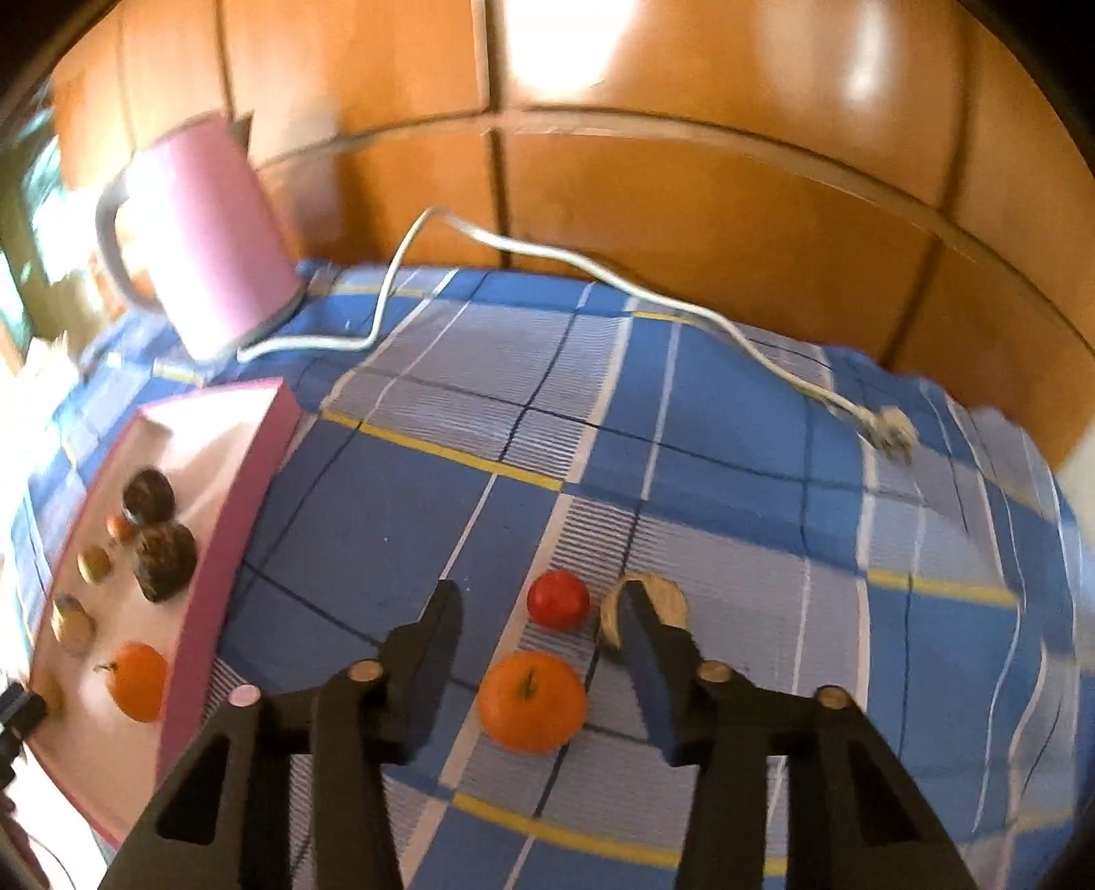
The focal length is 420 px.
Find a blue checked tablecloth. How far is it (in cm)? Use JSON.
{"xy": [753, 492], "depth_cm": 20.5}
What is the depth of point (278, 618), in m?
0.164
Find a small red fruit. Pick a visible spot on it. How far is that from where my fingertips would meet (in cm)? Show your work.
Where the fingertips would meet: at (541, 594), depth ≈ 12.9 cm
Small red fruit: at (557, 600), depth ≈ 15.6 cm
Ahead = object depth − fingertip depth = 15.6 − 12.9 = 2.7 cm
Right of the fingertips ≈ 0.6 cm
Down from the fingertips ≈ 1.0 cm
Straight-line distance = √(ahead² + right² + down²) = √(2.7² + 0.6² + 1.0²) = 2.9 cm
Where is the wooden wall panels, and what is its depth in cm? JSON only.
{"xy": [684, 191], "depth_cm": 25.7}
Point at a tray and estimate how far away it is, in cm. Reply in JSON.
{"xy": [226, 548], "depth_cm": 16.4}
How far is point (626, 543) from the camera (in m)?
0.191
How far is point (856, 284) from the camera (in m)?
0.247
